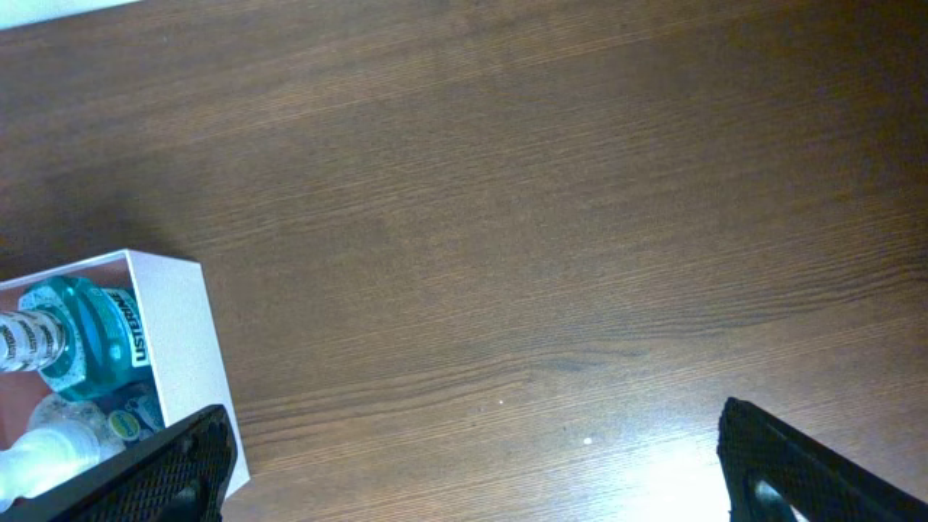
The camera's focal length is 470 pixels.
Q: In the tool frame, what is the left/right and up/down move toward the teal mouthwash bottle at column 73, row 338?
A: Left by 0.231 m, then down by 0.087 m
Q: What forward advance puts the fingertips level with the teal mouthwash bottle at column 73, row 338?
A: 0.159 m
